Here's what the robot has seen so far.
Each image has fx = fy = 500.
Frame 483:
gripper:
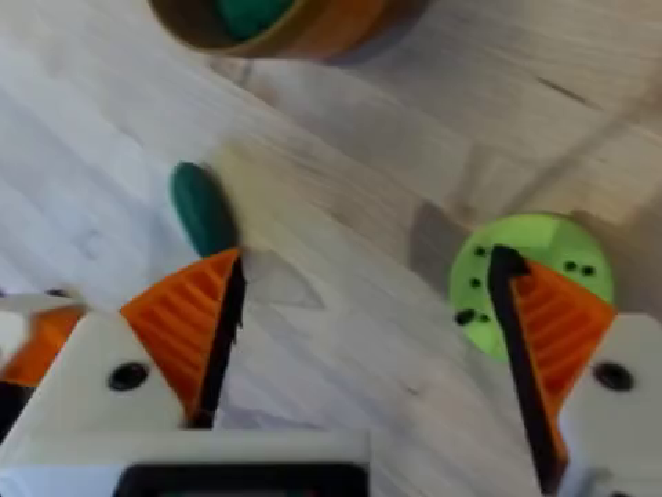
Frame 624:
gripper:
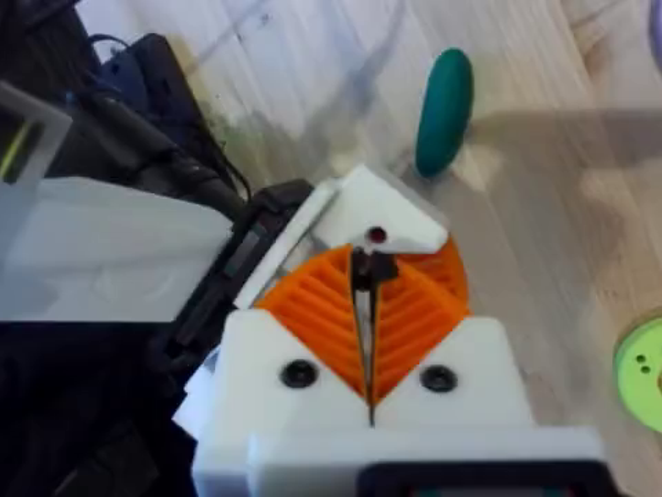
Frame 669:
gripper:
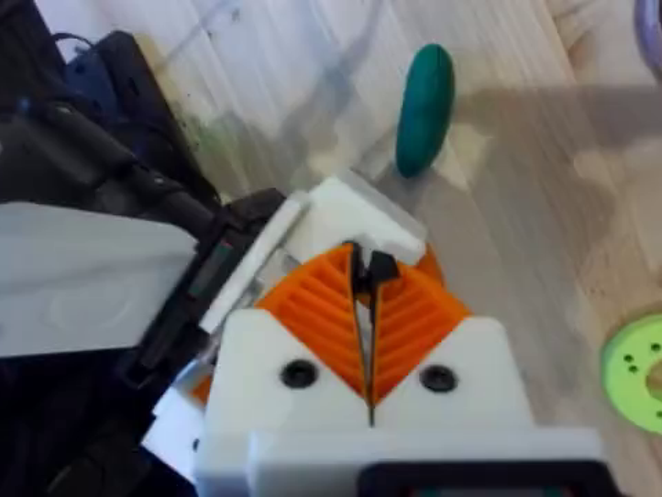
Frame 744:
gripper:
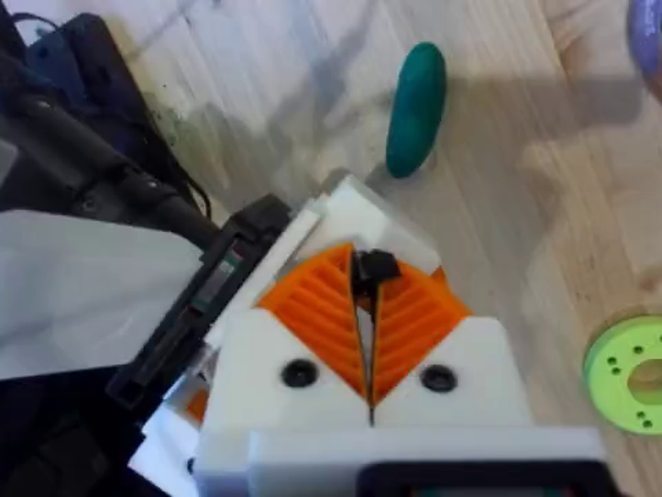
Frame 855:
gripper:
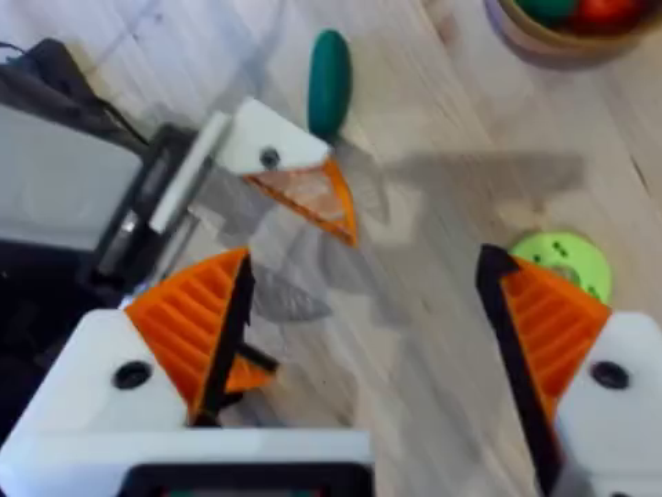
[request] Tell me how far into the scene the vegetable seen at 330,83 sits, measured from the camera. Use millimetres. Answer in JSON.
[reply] {"result_mm": 404}
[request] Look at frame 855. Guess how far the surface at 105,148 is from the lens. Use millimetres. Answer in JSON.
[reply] {"result_mm": 255}
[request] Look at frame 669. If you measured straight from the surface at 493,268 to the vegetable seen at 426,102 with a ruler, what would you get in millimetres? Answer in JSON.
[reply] {"result_mm": 133}
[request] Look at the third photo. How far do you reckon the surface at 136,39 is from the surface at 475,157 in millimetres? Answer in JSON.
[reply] {"result_mm": 287}
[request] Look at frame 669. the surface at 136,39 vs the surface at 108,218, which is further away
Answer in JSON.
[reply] {"result": "surface at 136,39"}
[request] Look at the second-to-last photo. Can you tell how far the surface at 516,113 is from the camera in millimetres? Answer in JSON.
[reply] {"result_mm": 338}
